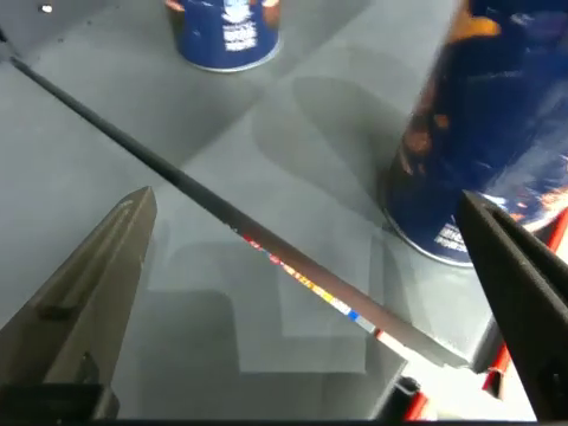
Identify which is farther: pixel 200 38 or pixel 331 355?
pixel 200 38

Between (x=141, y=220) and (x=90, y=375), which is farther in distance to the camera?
(x=141, y=220)

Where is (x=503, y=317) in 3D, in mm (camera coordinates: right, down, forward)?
(57, 27, 102)

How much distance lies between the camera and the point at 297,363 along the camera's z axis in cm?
15.0

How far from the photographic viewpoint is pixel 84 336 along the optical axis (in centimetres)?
7.9

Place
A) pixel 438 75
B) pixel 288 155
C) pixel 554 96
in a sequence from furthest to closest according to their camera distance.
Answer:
pixel 288 155
pixel 438 75
pixel 554 96

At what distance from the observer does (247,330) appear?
15.6cm

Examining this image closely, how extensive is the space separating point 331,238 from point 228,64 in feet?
0.407

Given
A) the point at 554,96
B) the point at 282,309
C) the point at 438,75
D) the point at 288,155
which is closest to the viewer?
the point at 554,96

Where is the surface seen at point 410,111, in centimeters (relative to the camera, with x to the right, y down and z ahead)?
(7.0, -5.6, 21.9)

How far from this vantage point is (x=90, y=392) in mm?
63

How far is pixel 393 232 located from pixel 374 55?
125 mm

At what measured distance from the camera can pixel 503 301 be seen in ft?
0.334

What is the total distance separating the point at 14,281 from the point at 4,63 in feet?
0.495

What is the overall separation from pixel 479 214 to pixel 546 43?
4.7cm

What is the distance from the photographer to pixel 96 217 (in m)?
0.182

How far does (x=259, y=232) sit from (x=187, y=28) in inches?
4.83

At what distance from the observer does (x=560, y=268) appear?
0.094m

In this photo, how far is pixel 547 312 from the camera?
0.282 ft

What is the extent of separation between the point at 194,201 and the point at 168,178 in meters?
0.023

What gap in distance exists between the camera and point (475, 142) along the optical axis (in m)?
0.125

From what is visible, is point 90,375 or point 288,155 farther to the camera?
point 288,155

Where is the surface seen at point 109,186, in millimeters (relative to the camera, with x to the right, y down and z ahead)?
(-86, -13, 191)
